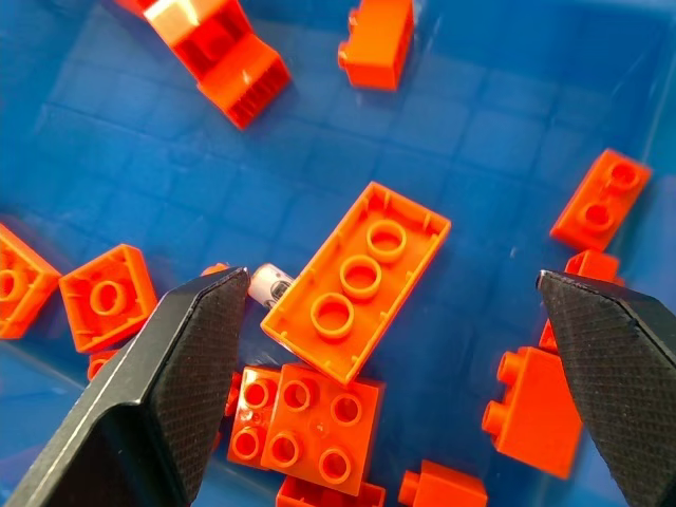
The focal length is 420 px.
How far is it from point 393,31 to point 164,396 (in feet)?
0.503

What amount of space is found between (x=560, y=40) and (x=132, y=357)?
0.184 m

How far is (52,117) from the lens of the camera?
201 millimetres

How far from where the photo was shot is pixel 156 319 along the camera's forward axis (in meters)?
0.073

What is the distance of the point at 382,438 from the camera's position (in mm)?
139

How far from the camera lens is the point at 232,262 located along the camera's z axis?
0.166m

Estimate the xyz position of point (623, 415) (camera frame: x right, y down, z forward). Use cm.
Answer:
(5.0, 2.8, 7.1)

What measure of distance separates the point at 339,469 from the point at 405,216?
3.18 inches

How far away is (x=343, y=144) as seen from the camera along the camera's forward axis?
17.0 centimetres

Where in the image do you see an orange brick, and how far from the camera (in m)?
(357, 281), 0.133 m

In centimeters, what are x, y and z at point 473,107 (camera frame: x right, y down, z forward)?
(5.6, -5.8, 16.3)

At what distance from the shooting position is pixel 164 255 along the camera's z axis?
0.171m

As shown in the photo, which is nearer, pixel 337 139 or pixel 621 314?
pixel 621 314

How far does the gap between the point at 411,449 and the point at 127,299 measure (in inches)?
4.54

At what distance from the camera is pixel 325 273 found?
0.440ft

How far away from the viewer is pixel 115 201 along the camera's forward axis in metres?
0.182

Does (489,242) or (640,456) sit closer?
(640,456)
